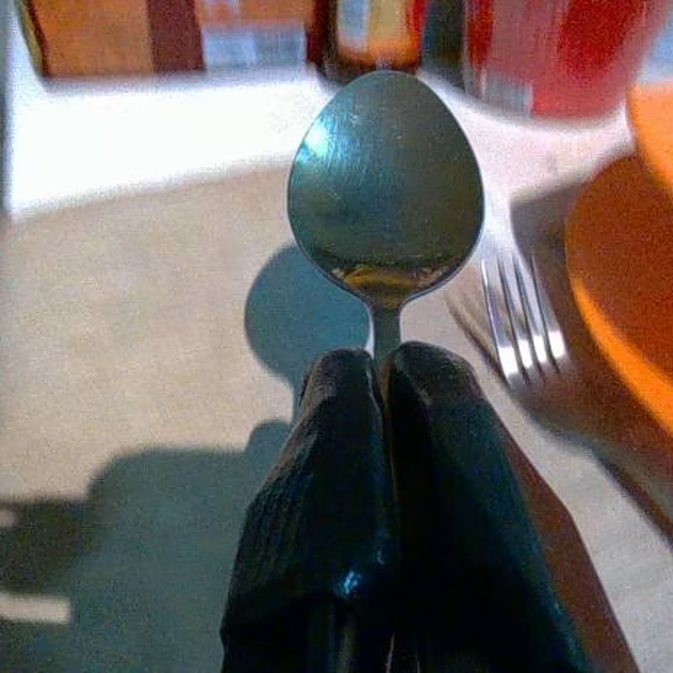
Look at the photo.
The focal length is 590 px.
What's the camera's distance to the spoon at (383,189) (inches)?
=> 5.3 inches
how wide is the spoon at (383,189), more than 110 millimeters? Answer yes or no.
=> no
